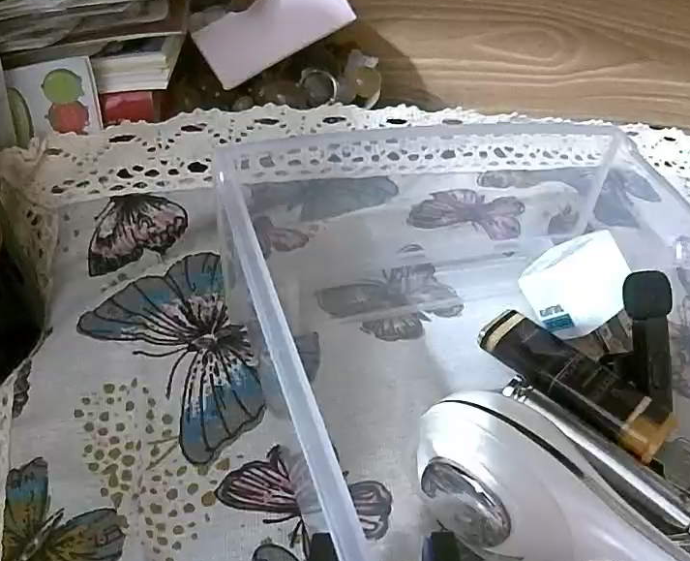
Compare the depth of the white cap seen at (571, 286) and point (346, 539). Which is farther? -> The white cap seen at (571, 286), it's more distant.
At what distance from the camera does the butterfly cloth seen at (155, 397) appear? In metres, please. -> About 0.204 metres from the camera.
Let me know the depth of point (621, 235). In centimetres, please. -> Around 22.7 centimetres.
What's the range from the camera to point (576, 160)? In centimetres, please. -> The depth is 22.0 centimetres.
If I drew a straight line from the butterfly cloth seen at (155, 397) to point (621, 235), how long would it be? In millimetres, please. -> It comes to 193 millimetres.
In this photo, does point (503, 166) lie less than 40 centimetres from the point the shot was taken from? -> Yes.
